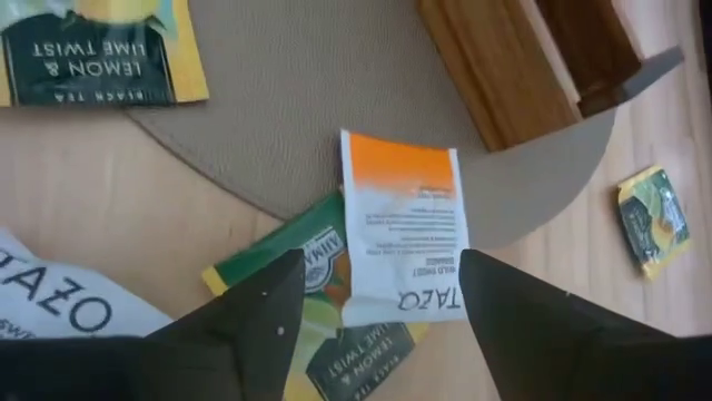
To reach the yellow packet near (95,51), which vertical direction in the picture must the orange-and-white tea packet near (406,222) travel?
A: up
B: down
A: up
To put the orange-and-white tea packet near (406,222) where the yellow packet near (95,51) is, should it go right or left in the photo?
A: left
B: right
A: left
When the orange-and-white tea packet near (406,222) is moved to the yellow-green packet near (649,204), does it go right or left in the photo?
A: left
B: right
B: right
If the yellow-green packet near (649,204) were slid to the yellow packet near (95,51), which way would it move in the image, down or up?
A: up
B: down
A: up
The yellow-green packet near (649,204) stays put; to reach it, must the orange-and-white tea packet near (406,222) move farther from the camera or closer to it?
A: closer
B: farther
B: farther
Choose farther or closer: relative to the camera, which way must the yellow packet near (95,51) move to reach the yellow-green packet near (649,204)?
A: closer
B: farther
B: farther
